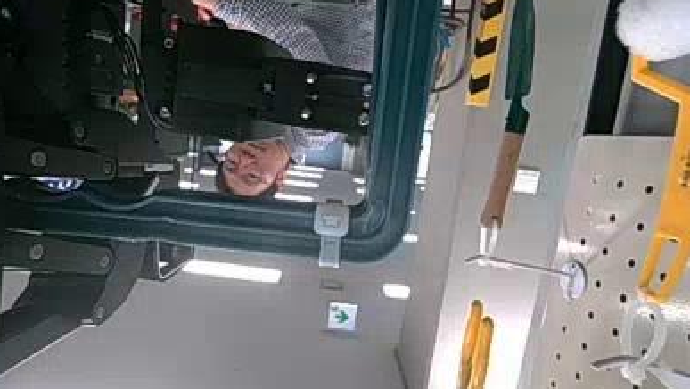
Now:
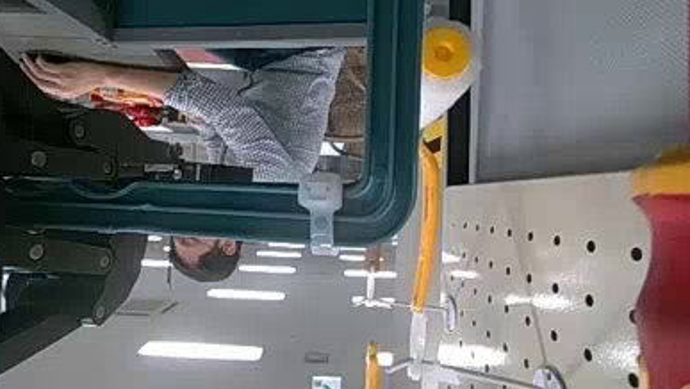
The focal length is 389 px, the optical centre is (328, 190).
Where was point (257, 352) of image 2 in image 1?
[276, 275]
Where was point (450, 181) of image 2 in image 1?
[591, 127]
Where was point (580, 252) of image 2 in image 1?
out of view
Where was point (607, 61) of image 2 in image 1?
out of view
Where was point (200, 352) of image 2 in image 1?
[222, 271]
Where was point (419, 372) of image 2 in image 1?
[645, 375]
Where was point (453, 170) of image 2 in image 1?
[597, 116]
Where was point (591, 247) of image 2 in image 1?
out of view
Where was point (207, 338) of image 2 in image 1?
[229, 258]
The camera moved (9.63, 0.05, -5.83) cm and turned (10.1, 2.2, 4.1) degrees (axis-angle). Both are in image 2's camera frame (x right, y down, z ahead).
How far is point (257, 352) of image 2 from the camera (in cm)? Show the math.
Match in image 1: (276, 275)
Lens distortion: small
Without the rotation = (276, 275) rotated by (-10.1, -2.2, -4.1) degrees = (266, 356)
Parallax in x = 266 - 257 = 9 px, too small to triangulate
Depth by eye: about 343.7 cm
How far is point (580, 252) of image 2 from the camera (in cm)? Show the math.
Match in image 1: out of view, so can't triangulate
Depth by eye: about 21.7 cm
